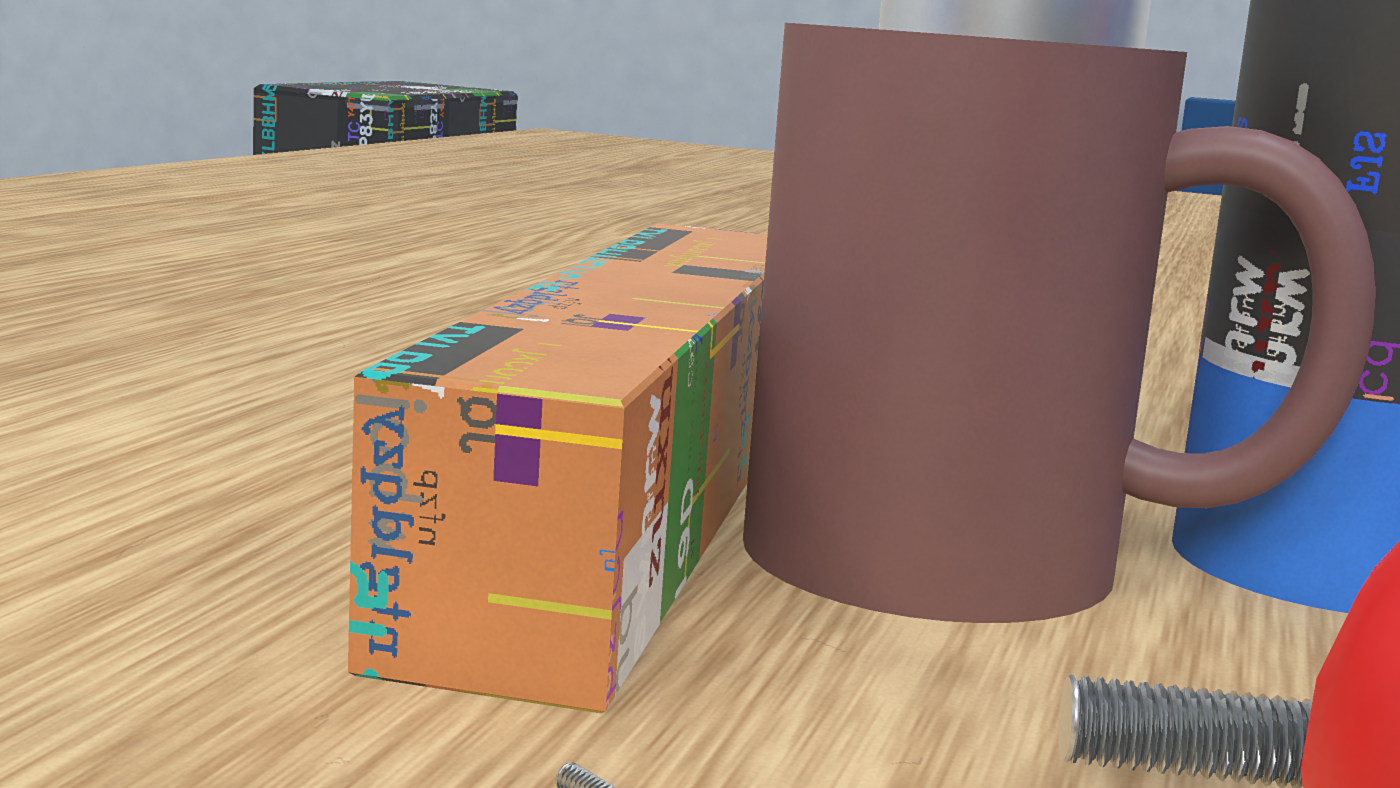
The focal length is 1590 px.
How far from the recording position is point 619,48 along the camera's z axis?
151.00 inches

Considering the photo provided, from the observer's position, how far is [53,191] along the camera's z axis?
0.727 metres

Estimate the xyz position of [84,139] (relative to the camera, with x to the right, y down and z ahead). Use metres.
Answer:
(-1.668, -0.690, 4.308)

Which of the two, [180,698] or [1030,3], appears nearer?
[180,698]

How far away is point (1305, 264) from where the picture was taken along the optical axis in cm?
28.6

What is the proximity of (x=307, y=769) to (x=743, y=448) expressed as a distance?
0.146 metres

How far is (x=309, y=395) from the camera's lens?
1.296 feet

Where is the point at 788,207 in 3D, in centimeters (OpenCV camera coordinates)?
(1.6, -3.3, 28.0)

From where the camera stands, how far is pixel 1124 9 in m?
0.368

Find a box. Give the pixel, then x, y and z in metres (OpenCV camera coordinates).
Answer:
(554, 471), at (-0.020, 0.011, 0.221)

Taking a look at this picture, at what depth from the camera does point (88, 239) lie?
0.603 meters

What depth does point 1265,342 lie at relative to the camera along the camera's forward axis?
29.4 centimetres

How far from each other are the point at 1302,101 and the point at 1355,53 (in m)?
0.012

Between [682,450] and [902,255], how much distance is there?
49 millimetres

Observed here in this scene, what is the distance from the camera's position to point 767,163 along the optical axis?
3.747 ft

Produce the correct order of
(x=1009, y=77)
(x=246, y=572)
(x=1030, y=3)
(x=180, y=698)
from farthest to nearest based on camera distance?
(x=1030, y=3) → (x=246, y=572) → (x=1009, y=77) → (x=180, y=698)

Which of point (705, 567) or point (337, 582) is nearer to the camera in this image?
point (337, 582)

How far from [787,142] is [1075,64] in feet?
0.172
